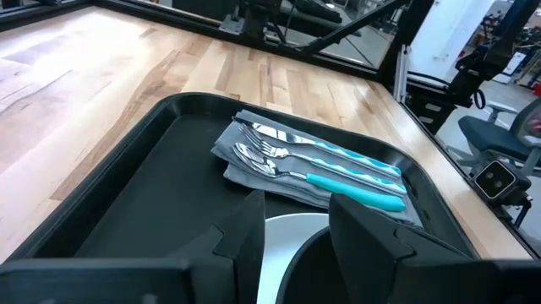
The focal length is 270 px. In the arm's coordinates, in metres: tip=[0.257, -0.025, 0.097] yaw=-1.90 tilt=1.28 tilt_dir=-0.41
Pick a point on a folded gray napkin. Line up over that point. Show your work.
Folded gray napkin: at (226, 146)
Going straight down, the gripper lands: below the image
Error right in the image: about -0.034 m
Error up in the image: about 0.168 m
Image right, in the arm's axes = (cos(yaw), sin(yaw)) = (cos(-1.90), sin(-1.90)) = (-0.323, -0.946)
Image up, in the arm's axes = (-sin(yaw), cos(yaw)) = (0.946, -0.323)
Move = error right * image right + error up * image up = -0.034 * (-0.323, -0.946) + 0.168 * (0.946, -0.323) = (0.170, -0.022) m
Target = tip + move = (0.257, -0.025) + (0.170, -0.022) = (0.427, -0.047) m
Distance to move = sqrt(0.170^2 + (-0.022)^2) = 0.171 m
Already lined up (within 0.02 m)? 0.171 >= 0.02, so no
